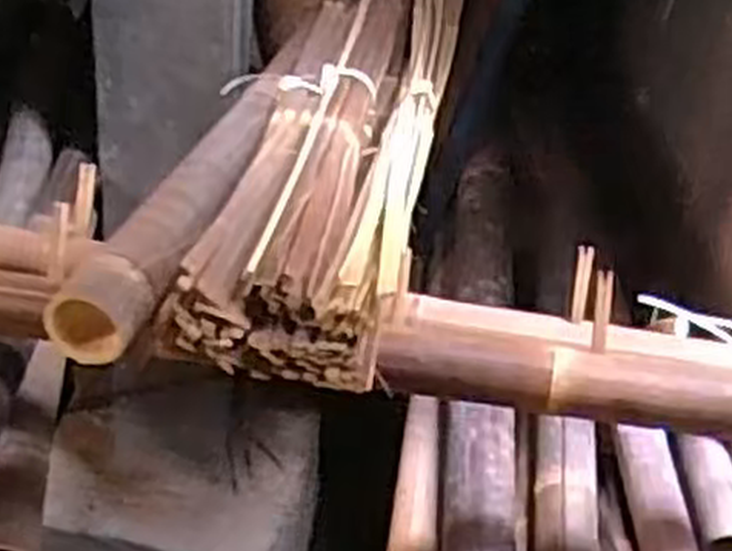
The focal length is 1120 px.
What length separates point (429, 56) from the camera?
1496 millimetres

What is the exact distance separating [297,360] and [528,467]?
629 mm

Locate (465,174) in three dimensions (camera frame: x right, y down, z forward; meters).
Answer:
(0.172, -0.174, 1.945)

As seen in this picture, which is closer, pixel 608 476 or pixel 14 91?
pixel 608 476

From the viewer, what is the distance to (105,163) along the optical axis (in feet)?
5.594

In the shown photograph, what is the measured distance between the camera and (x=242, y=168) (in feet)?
3.762

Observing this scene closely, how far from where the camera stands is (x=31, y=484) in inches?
51.10

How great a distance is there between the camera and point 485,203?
188.9 centimetres

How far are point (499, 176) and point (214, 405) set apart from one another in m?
0.649

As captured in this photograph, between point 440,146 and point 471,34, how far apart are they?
0.202 meters

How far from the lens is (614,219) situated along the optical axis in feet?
5.669

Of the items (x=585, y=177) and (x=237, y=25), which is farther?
(x=585, y=177)

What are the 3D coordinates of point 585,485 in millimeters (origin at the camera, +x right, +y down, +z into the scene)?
(275, 263, 1410)

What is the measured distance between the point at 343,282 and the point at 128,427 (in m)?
1.123

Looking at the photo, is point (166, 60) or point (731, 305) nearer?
point (731, 305)

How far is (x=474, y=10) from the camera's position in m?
1.919

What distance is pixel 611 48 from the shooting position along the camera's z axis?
5.735ft

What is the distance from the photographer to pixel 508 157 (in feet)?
6.329

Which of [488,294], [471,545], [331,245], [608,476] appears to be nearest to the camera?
[331,245]

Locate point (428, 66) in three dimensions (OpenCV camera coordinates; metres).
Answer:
(0.080, -0.269, 1.450)

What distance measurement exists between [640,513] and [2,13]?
1.180 metres

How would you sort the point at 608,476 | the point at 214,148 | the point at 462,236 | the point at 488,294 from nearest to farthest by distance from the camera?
the point at 214,148
the point at 608,476
the point at 488,294
the point at 462,236

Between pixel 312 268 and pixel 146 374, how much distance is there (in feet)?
3.493
